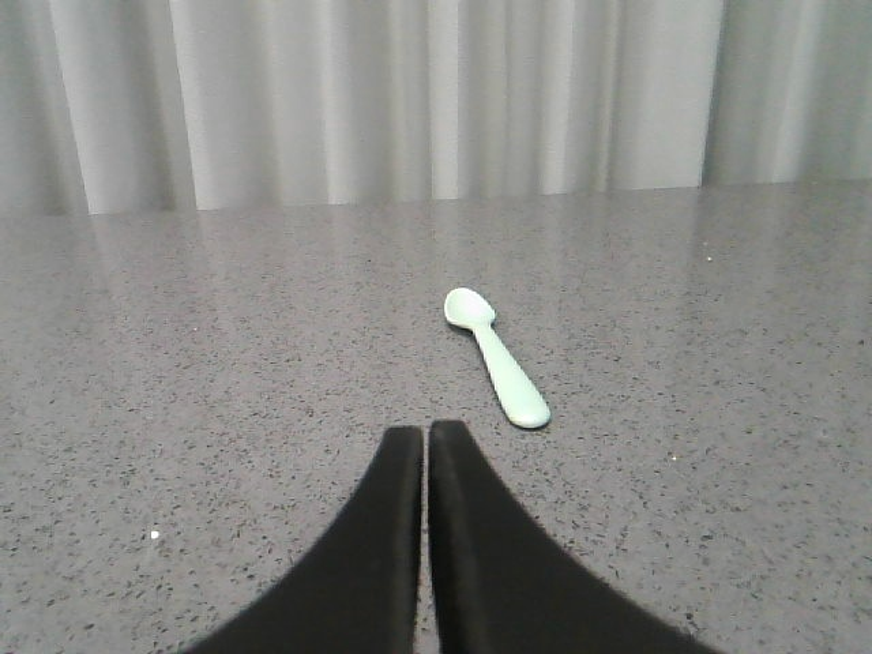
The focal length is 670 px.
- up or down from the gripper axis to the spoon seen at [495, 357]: down
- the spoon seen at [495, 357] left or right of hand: right
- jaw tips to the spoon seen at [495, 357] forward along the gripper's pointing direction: 9.7 inches
